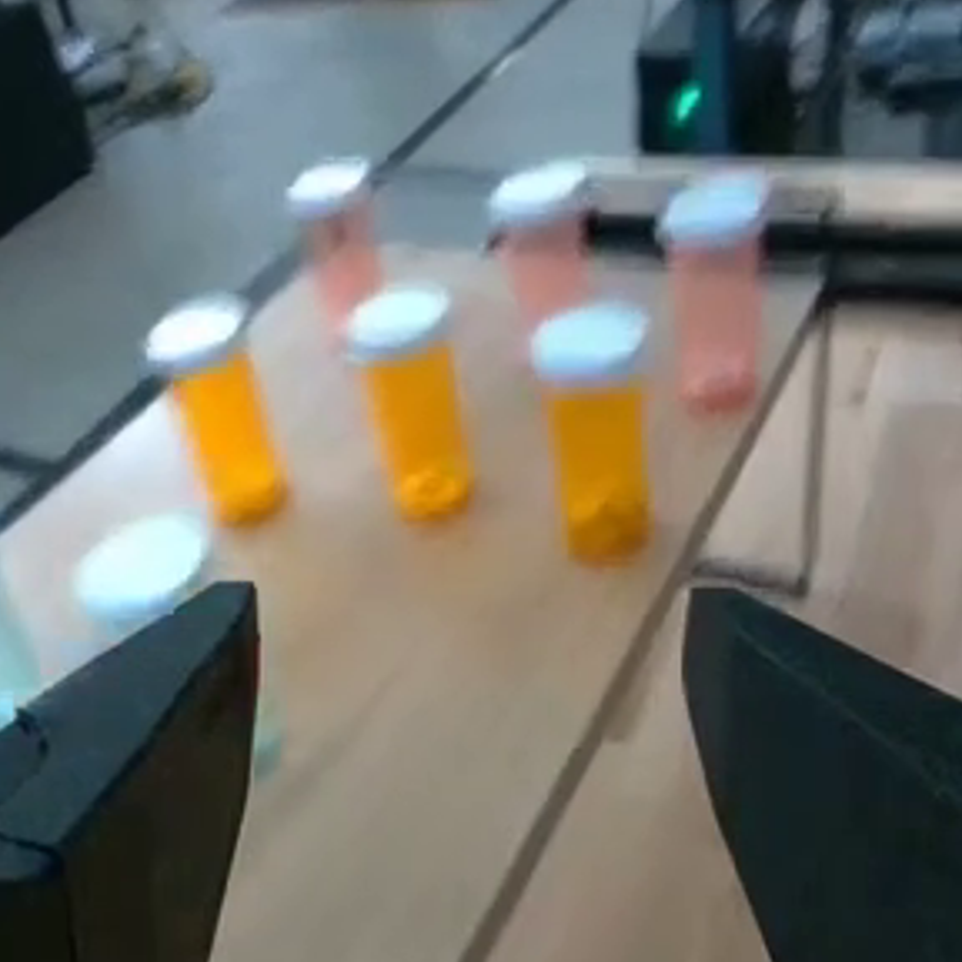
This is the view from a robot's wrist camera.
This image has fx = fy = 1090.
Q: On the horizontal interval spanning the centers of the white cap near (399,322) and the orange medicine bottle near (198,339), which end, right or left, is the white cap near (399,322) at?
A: right
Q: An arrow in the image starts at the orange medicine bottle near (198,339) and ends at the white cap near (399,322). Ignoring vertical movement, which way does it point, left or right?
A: right
